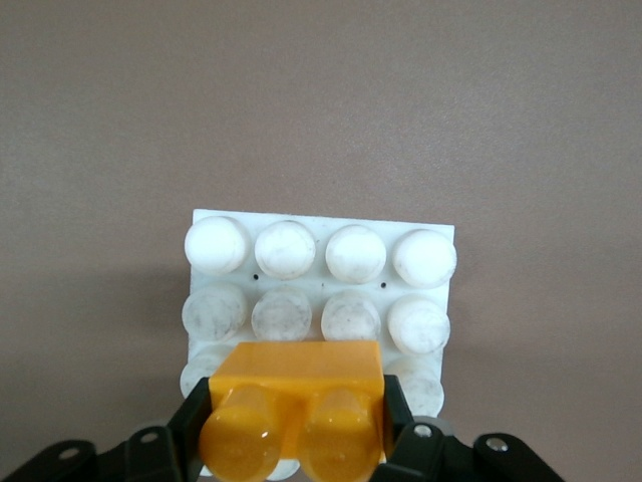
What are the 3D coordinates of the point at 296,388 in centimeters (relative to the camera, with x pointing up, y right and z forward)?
(-4.8, -0.9, 13.1)

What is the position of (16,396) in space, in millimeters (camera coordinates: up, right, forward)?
(-78, -160, 200)

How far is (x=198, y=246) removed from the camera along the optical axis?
0.175m

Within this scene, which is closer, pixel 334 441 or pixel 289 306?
pixel 334 441

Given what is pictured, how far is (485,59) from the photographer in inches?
7.31

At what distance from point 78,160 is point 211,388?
0.136 meters

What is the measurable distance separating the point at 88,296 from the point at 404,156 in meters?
0.174

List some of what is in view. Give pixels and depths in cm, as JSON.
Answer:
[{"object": "yellow block", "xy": [294, 407], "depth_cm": 13.1}]

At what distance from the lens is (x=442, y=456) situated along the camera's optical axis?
0.336 feet

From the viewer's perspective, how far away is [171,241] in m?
0.194

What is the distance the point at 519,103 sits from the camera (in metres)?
0.187

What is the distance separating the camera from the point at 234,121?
18.9 centimetres

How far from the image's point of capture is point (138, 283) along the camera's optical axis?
0.196 m

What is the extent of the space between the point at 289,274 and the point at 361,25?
0.405ft

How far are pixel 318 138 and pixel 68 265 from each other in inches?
5.56

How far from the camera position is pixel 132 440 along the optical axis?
111 millimetres

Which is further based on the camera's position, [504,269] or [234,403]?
[504,269]

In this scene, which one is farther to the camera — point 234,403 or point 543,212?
point 543,212
